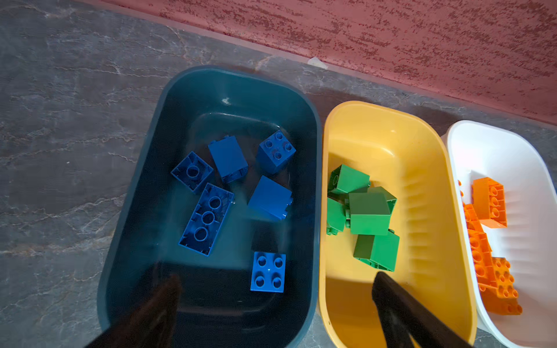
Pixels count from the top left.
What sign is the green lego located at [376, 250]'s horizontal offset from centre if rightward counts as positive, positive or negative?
Positive

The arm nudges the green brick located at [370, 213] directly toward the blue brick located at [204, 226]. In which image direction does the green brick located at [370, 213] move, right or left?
Left

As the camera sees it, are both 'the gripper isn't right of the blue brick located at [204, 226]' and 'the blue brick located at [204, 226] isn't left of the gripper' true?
No

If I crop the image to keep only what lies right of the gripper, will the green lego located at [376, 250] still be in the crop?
Yes

